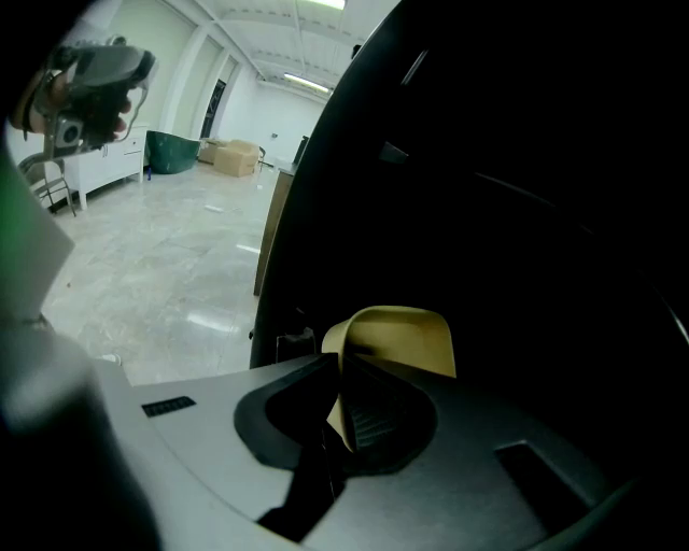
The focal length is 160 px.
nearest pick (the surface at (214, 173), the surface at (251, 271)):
the surface at (251, 271)
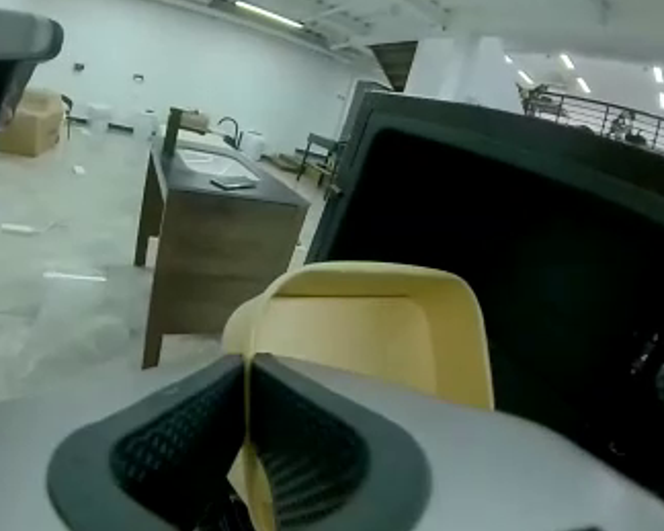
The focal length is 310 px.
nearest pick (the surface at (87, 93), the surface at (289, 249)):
the surface at (289, 249)
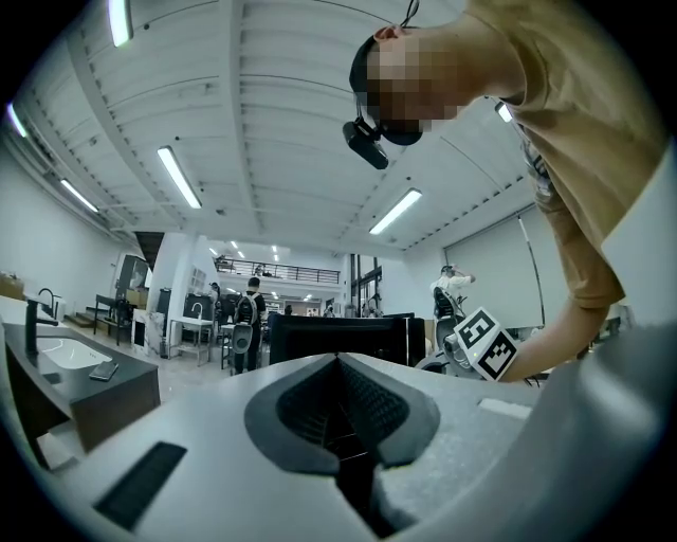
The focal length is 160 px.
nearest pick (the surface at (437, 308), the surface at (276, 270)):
the surface at (437, 308)
